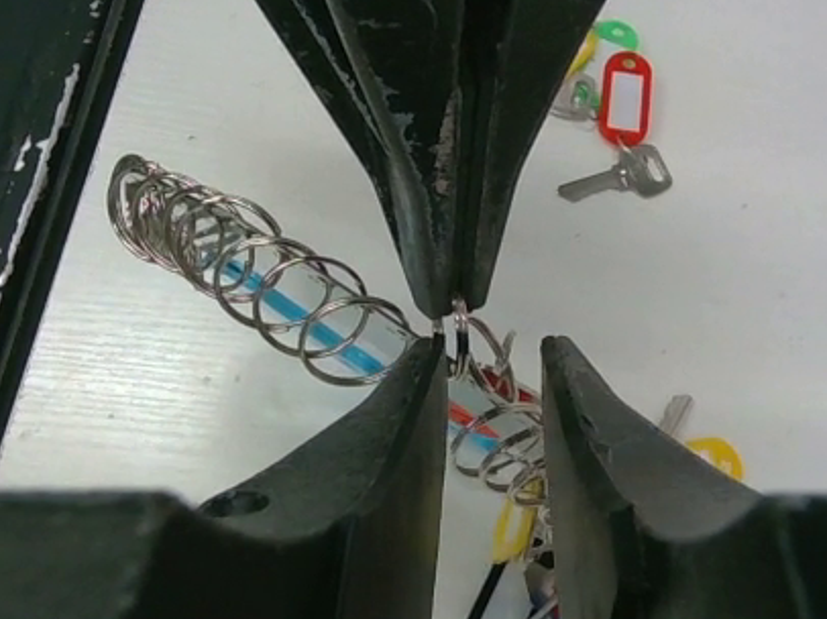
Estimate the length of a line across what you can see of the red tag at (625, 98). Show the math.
Actual size ~ 2.3 cm
Endpoints: (601, 97), (651, 100)
Apparent size = sqrt((651 - 601)**2 + (100 - 97)**2) = 50 px
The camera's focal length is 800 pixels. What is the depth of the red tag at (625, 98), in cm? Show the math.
Distance = focal length * actual size / apparent size = 800 * 2.3 / 50 = 36.8 cm
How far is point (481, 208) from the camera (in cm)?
12.9
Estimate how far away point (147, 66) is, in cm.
32.2
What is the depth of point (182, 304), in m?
0.283
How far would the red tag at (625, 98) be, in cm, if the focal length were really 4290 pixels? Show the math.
Distance = focal length * actual size / apparent size = 4290 * 2.3 / 50 = 197.3 cm
